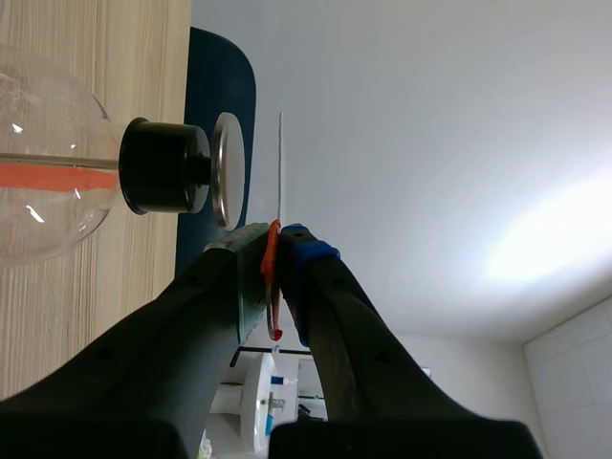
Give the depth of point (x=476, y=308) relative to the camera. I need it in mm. roughly 2037 mm
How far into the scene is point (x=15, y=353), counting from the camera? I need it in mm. roughly 243 mm
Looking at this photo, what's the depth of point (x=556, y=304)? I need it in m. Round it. roughly 1.93 m
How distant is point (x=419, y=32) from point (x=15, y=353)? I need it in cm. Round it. roughly 96 cm
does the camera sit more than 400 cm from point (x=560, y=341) nope
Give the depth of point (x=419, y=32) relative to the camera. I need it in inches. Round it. roughly 35 in
